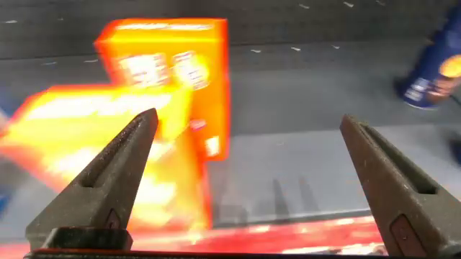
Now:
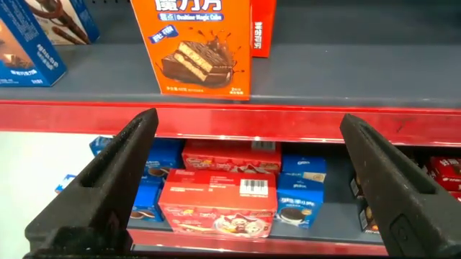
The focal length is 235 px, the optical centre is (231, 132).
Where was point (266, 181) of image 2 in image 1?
hidden
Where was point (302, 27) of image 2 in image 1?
[257, 106]
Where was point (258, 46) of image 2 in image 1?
[217, 151]
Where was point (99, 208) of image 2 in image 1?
on the gripper
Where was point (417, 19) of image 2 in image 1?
[359, 89]
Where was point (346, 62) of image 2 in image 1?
[298, 158]
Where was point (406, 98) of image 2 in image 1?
[351, 208]
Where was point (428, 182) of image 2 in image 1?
on the gripper
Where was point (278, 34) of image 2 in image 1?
[234, 118]
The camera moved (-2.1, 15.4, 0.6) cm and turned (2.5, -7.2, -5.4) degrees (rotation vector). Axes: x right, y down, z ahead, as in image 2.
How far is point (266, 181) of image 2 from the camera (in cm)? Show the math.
In image 1: hidden, so can't triangulate
Depth ≈ 49.7 cm
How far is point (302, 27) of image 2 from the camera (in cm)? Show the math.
In image 1: (257, 106)
Lens distortion: small
Corrected for the turn = (257, 106) rotated by (-2.5, 7.2, 5.4) degrees = (289, 120)
Shift in y = 120 - 27 = 93 px
Pixels from centre = 120 - 132 = -12 px
Depth = (focal length × move down - pixels from centre × move ahead) / shift = (235 × 15.4 - (-12) × 0.6) / 93 = (3619 - (-7.2)) / 93 = 3626.2 / 93 = 39.0 cm
